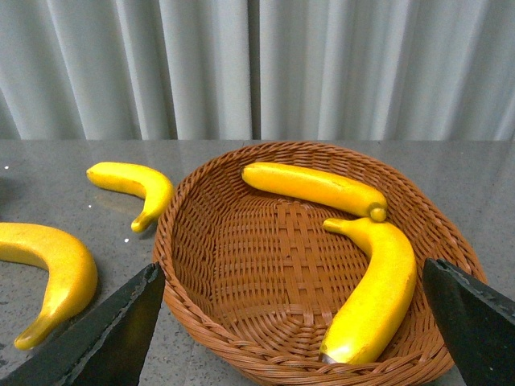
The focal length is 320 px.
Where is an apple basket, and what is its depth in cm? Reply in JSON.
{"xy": [260, 279], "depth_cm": 30.4}
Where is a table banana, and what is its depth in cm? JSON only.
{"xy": [49, 248], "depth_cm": 30.9}
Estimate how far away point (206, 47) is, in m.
0.60
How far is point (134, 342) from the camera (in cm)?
8.1
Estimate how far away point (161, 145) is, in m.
0.64
